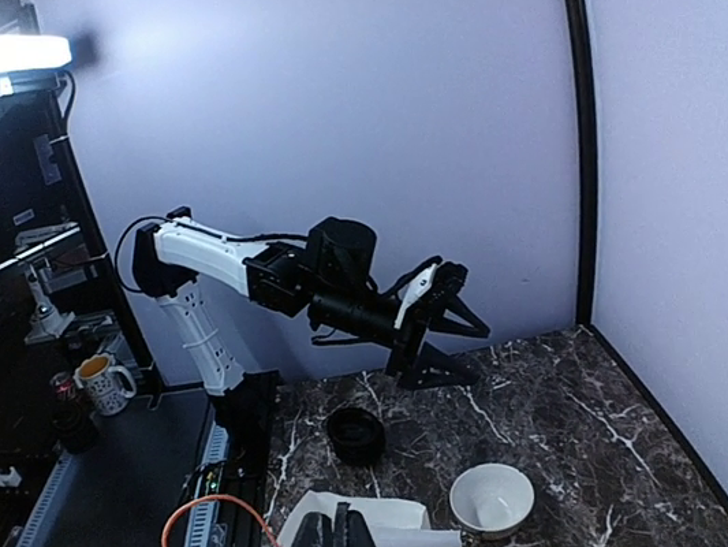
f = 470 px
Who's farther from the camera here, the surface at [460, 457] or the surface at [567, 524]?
the surface at [460, 457]
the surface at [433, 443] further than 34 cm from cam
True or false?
true
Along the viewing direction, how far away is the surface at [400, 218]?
90.5 cm
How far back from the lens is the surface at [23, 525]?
64.4 cm
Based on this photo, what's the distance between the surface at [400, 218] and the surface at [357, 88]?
26.2 cm
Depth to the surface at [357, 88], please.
79.2 cm
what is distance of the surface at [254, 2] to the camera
70.7 cm
